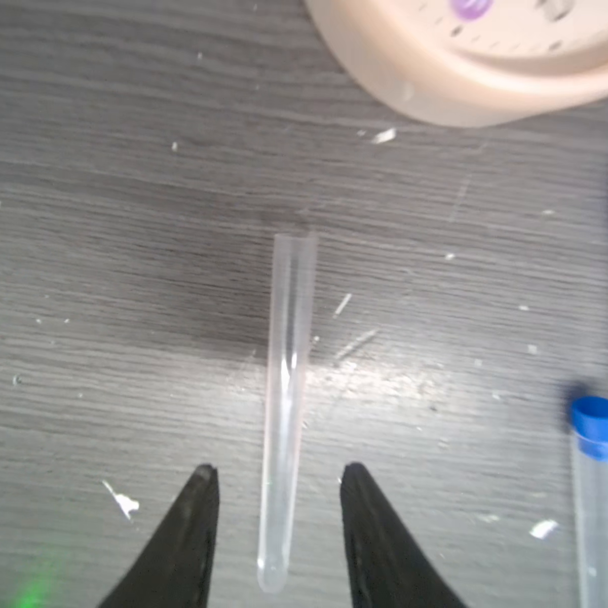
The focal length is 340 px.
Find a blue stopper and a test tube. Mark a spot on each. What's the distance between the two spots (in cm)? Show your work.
Blue stopper: pixel (597, 414), depth ≈ 12.9 cm
Test tube: pixel (293, 258), depth ≈ 12.7 cm
Difference in the image plane ≈ 12.8 cm
Depth difference = 12.9 - 12.7 = 0.2 cm
Total distance = sqrt(difference in the image plane^2 + depth difference^2) = sqrt(12.8^2 + 0.2^2) = 12.8 cm
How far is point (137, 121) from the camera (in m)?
0.117
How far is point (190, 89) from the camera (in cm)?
11.4
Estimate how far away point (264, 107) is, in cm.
11.5
